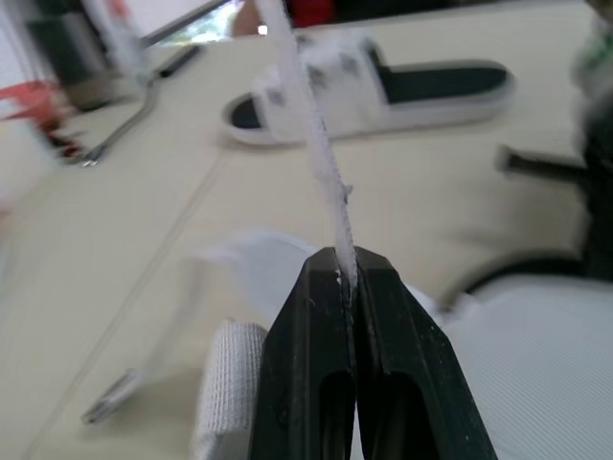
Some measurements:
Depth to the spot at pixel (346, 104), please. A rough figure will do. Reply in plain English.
31 cm.
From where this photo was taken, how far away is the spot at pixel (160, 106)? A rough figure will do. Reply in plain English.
46 cm.
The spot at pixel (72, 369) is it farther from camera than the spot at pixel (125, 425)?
yes
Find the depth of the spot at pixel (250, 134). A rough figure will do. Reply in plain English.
That's 34 cm.
